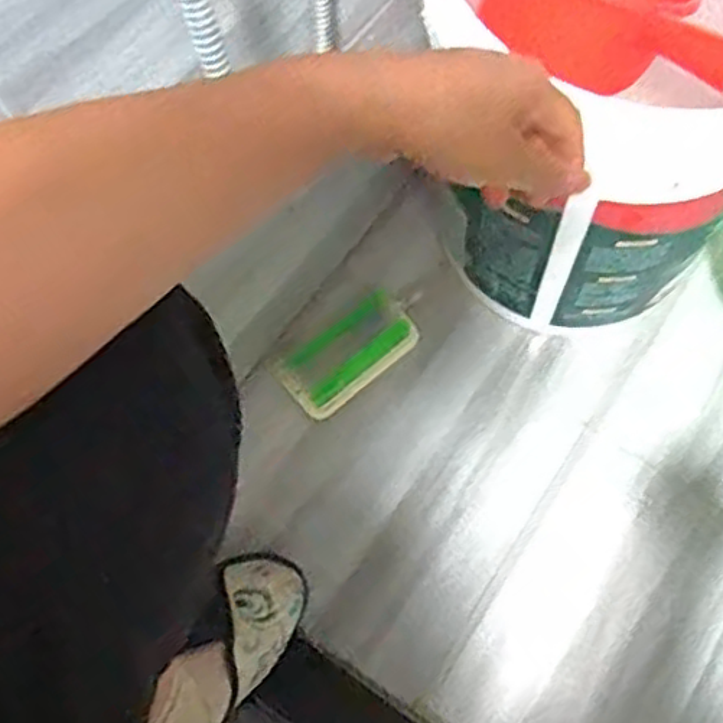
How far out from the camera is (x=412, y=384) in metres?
0.810

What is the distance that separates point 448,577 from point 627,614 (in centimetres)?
15.6

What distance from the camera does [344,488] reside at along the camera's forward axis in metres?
0.783

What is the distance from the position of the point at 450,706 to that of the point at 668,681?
7.17 inches

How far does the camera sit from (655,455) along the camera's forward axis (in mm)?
759

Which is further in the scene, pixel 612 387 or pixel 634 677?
pixel 612 387

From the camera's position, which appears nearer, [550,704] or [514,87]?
[514,87]

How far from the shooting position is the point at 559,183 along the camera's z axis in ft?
1.271

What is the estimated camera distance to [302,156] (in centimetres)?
31.7

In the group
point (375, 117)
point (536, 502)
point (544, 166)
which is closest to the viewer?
point (375, 117)

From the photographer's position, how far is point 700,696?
68.1cm

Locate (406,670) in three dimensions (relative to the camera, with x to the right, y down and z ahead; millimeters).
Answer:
(39, 258, 716)

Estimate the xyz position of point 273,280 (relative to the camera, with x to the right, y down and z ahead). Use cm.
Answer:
(-7.7, -7.3, 76.1)

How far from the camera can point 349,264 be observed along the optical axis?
33.76 inches

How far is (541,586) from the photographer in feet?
2.404

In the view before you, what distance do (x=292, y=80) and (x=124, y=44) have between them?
185 mm

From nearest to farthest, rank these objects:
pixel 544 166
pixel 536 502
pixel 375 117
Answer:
pixel 375 117 → pixel 544 166 → pixel 536 502

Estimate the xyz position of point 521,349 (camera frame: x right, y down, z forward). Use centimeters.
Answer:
(15.6, -1.1, 80.5)

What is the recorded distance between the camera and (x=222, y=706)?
628mm

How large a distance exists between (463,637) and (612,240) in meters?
0.357

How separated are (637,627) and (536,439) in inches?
7.21

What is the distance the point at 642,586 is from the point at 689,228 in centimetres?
31.3
